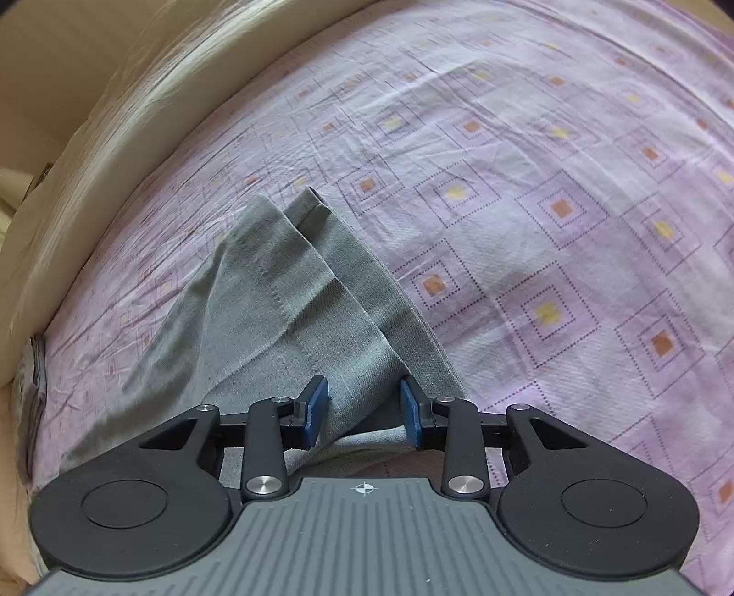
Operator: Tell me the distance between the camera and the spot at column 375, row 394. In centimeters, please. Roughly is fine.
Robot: 13cm.
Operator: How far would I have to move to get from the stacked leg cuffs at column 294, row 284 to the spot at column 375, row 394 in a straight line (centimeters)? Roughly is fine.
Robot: 7cm.
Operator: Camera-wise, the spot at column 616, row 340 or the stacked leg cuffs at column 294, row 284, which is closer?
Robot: The spot at column 616, row 340.
